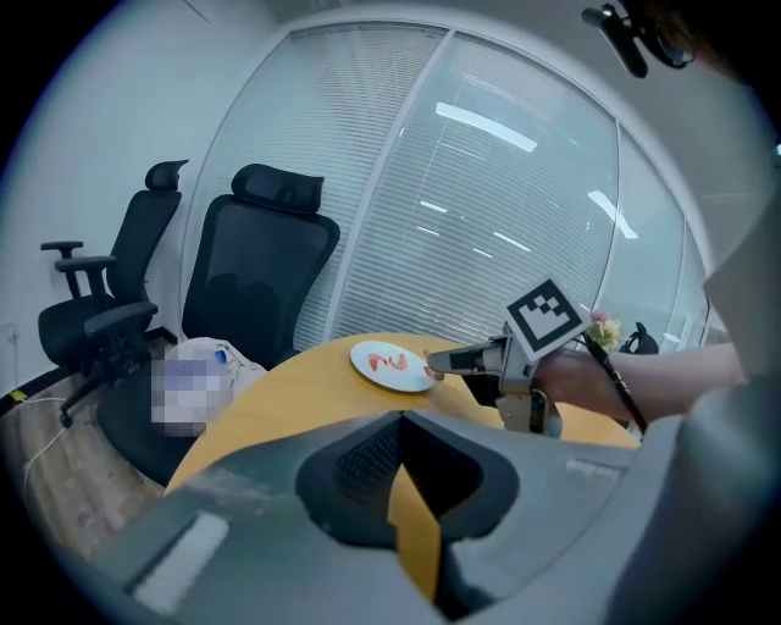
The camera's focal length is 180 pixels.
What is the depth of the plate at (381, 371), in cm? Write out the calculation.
Physical size ≈ 14.9 cm
Opposite edges: (350, 349), (432, 384)
Size in pixels = √((432 - 350)² + (384 - 349)²) = 89 px
Distance = focal length · physical size / size in pixels = 180 · 14.9 / 89 = 30.1 cm
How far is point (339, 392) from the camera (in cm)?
21.4
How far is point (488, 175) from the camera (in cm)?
55.1
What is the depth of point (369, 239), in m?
0.647
